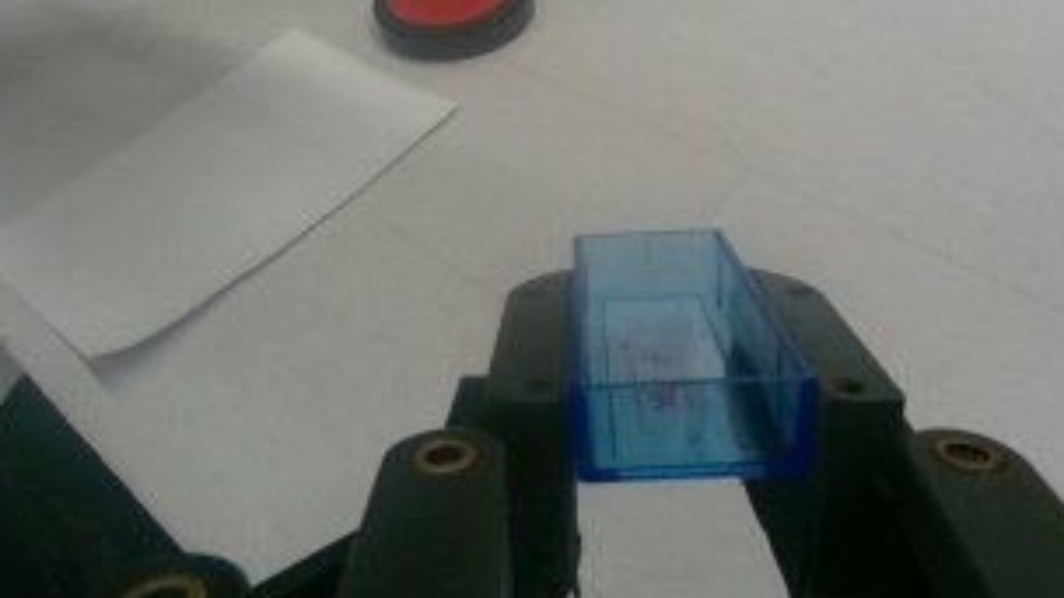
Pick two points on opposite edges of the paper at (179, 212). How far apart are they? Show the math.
Real size ≈ 15.0 cm
Edge pixels: (36, 310), (383, 74)
Size in the image = √((383 − 36)² + (310 − 74)²) = 420 px
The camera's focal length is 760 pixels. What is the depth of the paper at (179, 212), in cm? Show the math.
Distance = focal length × real size ÷ size in the image = 760 × 15.0 ÷ 420 = 27.1 cm
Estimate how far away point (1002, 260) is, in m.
0.23
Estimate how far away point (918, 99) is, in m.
0.28
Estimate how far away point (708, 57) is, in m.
0.30
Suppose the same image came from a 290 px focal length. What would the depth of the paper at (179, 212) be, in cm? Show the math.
Distance = focal length × real size ÷ size in the image = 290 × 15.0 ÷ 420 = 10.4 cm
